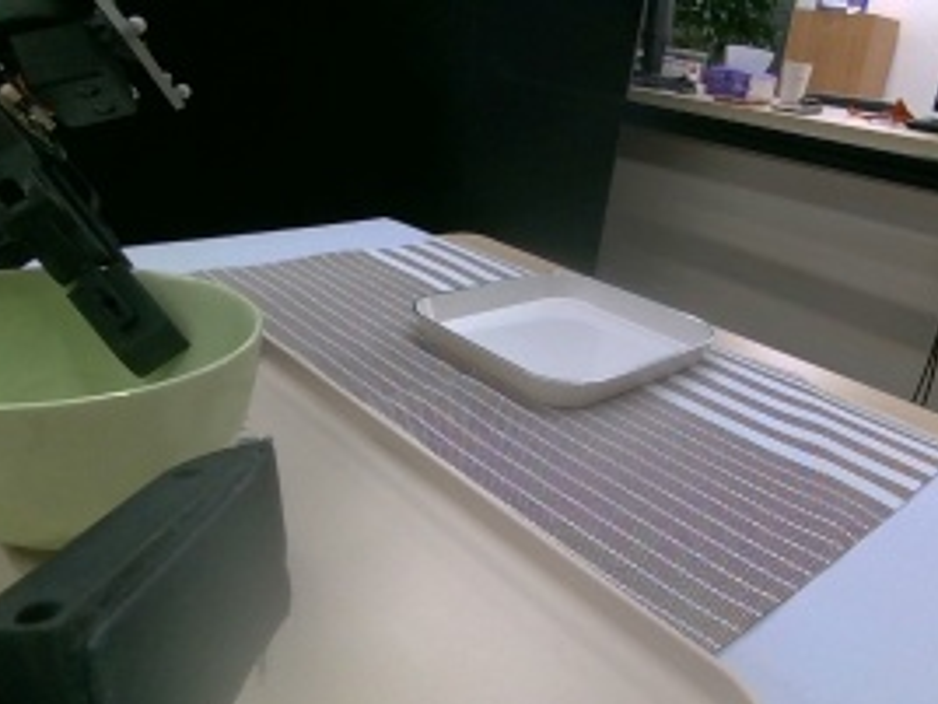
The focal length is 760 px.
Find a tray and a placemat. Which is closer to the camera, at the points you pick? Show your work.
Tray: pixel (554, 334), depth: about 49.4 cm
Placemat: pixel (712, 481), depth: about 35.0 cm
Depths: 35.0 < 49.4
Answer: placemat
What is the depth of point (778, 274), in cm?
163.8
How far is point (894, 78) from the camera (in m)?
2.32
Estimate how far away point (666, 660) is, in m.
0.24
